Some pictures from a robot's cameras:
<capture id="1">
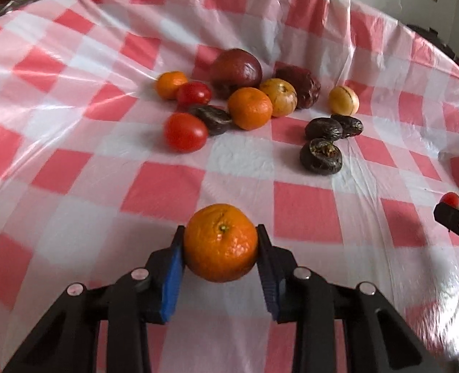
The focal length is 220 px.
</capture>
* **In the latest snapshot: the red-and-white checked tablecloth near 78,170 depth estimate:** 17.0 cm
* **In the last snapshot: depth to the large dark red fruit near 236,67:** 23.3 cm
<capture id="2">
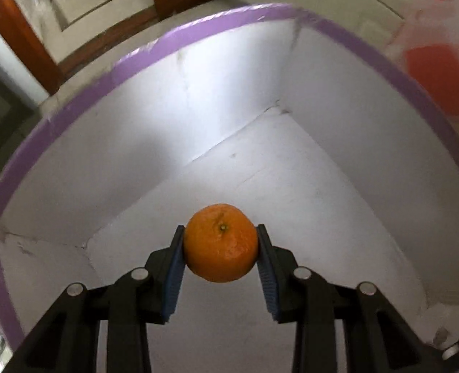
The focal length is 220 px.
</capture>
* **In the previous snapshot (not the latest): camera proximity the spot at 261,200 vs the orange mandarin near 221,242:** the orange mandarin near 221,242
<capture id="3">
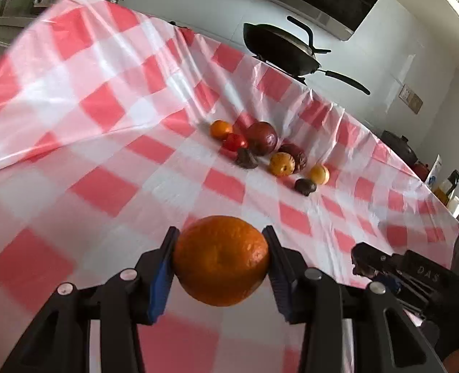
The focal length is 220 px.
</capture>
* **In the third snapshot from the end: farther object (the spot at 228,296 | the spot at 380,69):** the spot at 380,69
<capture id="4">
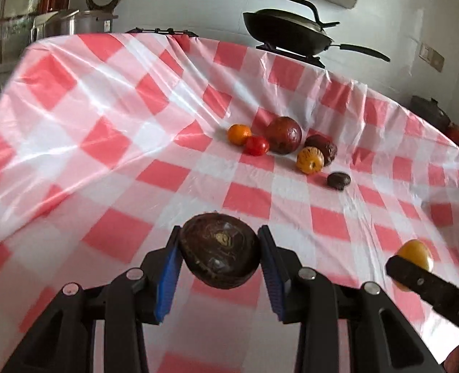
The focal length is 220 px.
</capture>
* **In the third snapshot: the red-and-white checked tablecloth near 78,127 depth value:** 20.9 cm
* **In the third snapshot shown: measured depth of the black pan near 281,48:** 57.1 cm
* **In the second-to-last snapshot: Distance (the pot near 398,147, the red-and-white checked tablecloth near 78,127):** 108.7 cm
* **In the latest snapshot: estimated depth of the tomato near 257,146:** 35.7 cm
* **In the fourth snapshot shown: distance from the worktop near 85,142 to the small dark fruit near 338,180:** 36.3 cm
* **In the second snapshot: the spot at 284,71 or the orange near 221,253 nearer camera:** the orange near 221,253
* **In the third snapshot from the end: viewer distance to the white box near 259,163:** 18.8 cm
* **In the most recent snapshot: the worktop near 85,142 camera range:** 22.2 cm
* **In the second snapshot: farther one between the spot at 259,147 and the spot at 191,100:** the spot at 259,147
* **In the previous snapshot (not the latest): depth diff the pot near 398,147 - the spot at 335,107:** 35.3 cm
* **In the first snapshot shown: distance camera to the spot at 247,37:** 25.2 cm
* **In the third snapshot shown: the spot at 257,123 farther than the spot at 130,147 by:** 15.6 cm
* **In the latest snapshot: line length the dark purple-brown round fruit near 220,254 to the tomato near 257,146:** 28.0 cm
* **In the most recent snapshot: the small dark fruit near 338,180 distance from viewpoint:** 32.7 cm
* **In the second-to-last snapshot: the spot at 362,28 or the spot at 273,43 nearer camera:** the spot at 273,43
